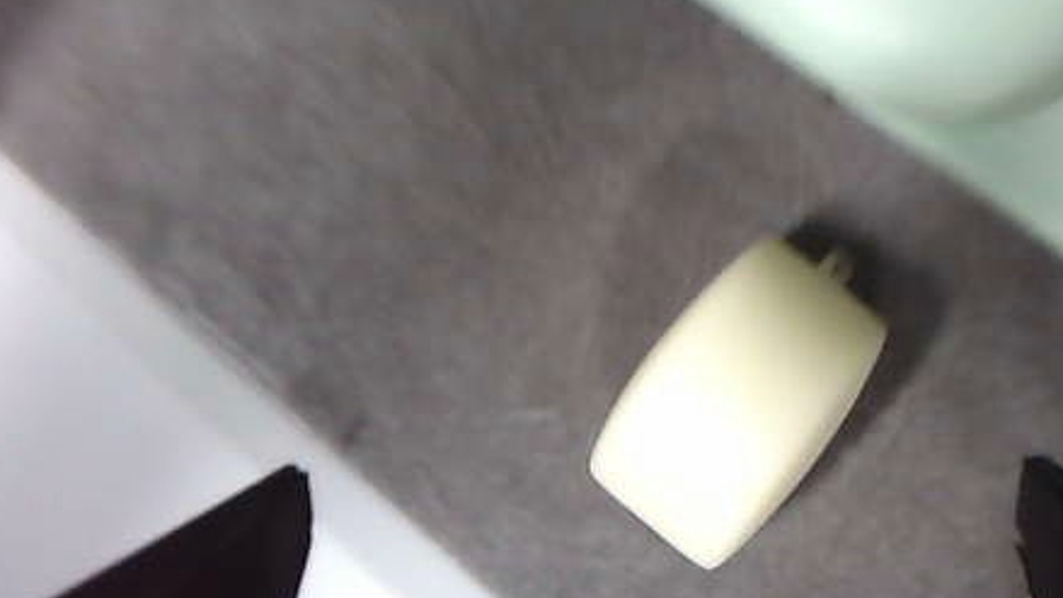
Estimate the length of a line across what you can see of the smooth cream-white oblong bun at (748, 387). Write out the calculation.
Actual span: about 6.9 cm
Opposite edges: (642, 521), (849, 262)
Apparent span = sqrt((849 - 642)^2 + (521 - 262)^2) = 332 px
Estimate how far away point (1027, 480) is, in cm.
11.9
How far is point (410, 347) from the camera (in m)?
0.266
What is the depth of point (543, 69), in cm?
25.4
